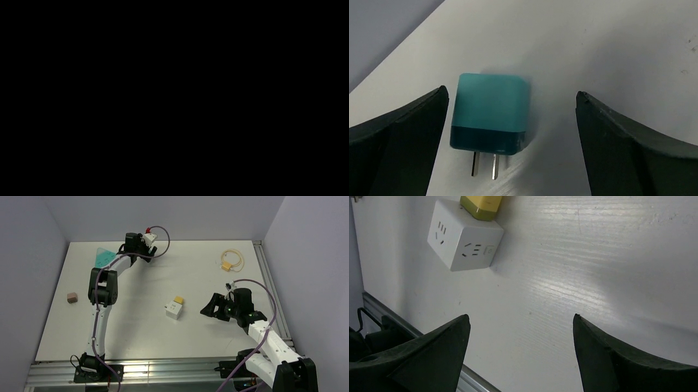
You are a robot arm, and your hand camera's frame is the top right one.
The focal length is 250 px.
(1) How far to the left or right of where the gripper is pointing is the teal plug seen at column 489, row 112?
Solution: left: 1.2 centimetres
